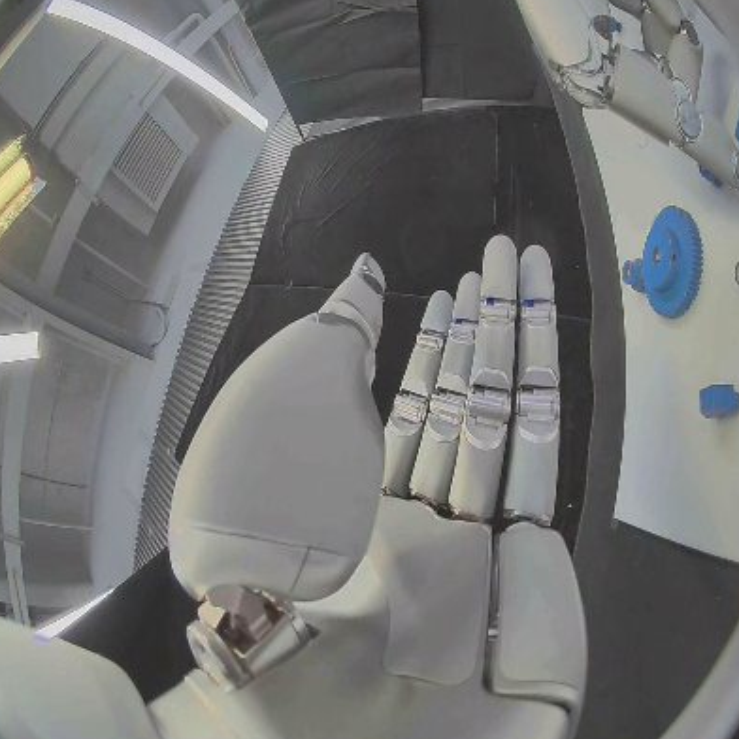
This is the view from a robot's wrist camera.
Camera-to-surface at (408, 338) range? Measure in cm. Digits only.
71.9

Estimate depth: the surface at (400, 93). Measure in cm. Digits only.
93.6

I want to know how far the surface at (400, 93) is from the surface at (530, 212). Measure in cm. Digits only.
81.4

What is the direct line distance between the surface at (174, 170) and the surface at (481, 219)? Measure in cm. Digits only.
237.7

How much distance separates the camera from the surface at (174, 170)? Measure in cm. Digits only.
151.4

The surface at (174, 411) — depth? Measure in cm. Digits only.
115.5

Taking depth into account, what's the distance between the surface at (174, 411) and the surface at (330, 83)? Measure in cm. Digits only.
163.4

